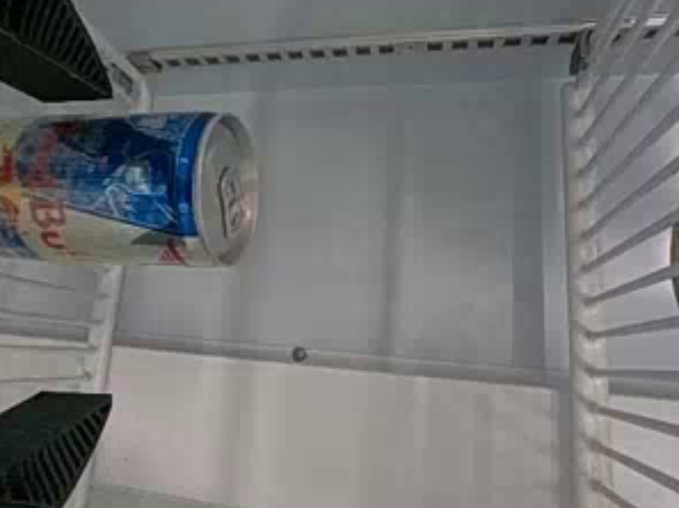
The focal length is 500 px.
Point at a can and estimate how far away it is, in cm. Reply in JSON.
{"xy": [120, 191], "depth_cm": 15.1}
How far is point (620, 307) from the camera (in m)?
0.273
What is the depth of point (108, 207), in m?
0.153
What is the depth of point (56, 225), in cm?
16.0
